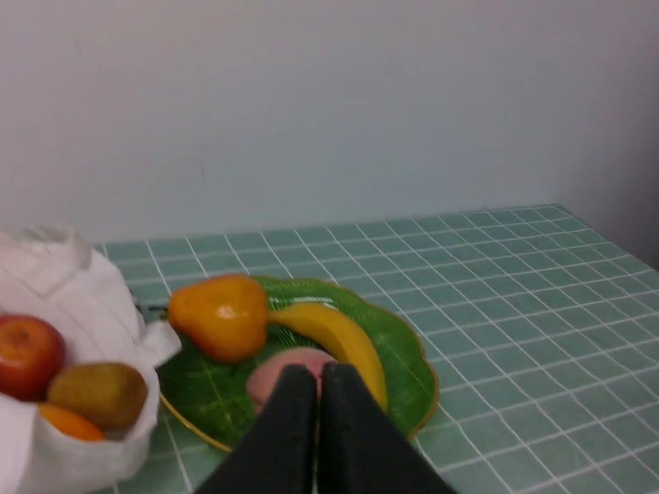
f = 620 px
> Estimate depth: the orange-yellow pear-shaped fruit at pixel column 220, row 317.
Approximately 505 millimeters.
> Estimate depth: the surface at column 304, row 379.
Approximately 106 millimeters.
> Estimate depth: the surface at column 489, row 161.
Approximately 912 millimeters.
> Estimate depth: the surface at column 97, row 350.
Approximately 483 millimeters.
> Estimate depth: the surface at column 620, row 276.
Approximately 865 millimeters.
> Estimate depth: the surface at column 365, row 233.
Approximately 829 millimeters.
